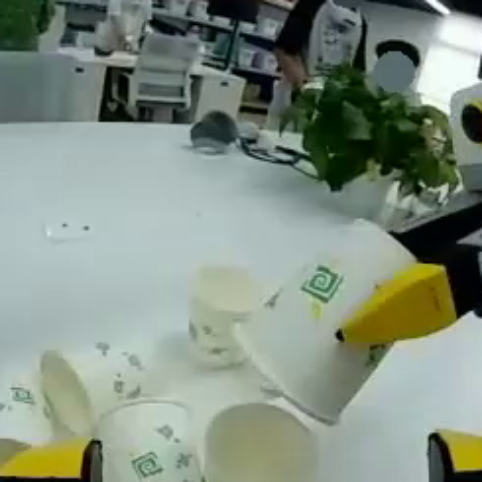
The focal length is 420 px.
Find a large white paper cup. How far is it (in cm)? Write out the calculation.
Location: (288, 341)
Edges: (273, 386), (407, 252)
Apparent span = sqrt((407 - 273)^2 + (386 - 252)^2) = 190 px
Physical span ≈ 8.5 cm
Distance from the camera = focal length * physical span / apparent span = 420 * 8.5 / 190 = 18.8 cm
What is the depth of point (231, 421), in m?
0.248
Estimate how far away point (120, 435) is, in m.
0.246
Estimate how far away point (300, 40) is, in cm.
162.4
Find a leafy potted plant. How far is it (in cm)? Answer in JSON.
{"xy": [372, 140], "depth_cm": 78.2}
